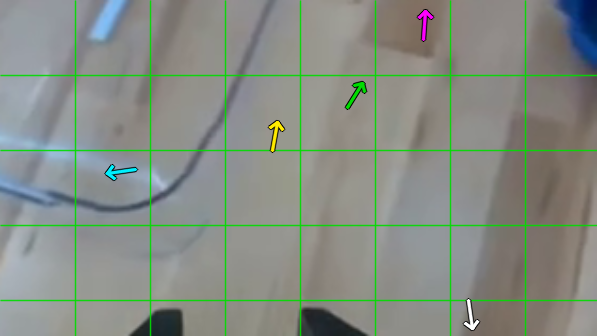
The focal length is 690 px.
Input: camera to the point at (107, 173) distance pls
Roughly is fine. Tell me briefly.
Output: It's roughly 35 cm from the lens.
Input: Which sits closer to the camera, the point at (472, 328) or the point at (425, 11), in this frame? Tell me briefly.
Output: Going with the point at (472, 328).
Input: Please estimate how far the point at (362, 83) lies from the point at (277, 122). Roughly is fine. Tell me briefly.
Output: Roughly 5 cm in a straight line.
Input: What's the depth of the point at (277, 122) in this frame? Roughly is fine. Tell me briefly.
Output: 36 cm from the camera.
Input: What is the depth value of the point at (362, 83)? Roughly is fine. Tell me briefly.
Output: 37 cm, roughly.
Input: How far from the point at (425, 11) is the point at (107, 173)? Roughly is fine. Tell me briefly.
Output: Somewhere around 19 cm.
